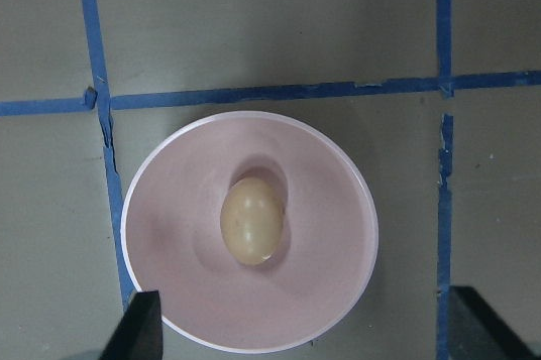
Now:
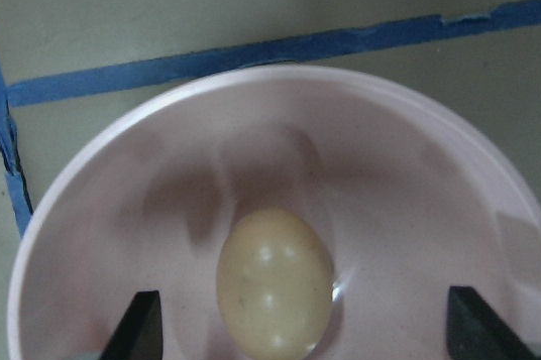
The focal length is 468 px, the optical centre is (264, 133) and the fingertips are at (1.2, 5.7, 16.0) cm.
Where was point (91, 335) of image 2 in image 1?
[155, 242]
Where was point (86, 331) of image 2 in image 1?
[153, 239]
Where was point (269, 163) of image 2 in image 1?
[253, 155]
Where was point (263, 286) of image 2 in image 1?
[245, 220]
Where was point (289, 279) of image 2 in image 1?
[259, 217]
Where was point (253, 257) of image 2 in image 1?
[242, 204]
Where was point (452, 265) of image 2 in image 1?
[342, 222]
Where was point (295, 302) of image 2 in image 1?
[261, 230]
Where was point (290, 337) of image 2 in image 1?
[257, 250]
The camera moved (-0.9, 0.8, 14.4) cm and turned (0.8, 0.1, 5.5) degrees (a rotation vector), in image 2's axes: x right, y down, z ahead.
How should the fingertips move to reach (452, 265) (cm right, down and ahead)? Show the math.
Match in image 1: (342, 222)
Lens distortion: small
Without the rotation = (342, 222) rotated by (-0.8, -0.1, -5.5) degrees = (350, 221)
Disparity in x = 350 - 452 = -102 px
Pixels from centre = 350 - 264 = 86 px
Depth = (focal length * move right - pixels from centre * move ahead) / disparity = (468 * (-0.9) - 86 * 14.4) / (-102) = (-421.2 - 1238.4) / (-102) = -1659.6 / (-102) = 16.3 cm
Right of the camera = (x - centre x) * depth / focal length = (452 - 264) * 16.3 / 468 = 6.5 cm
Down from the camera = (y - centre y) * depth / focal length = (265 - 133) * 16.3 / 468 = 4.6 cm
From the fingertips = (right, down, depth) - fingertips = (6.5, 4.6, 16.3) - (1.2, 5.7, 16.0) = (5.3, -1.1, 0.3) cm
Would the fingertips close on that exact spot? no
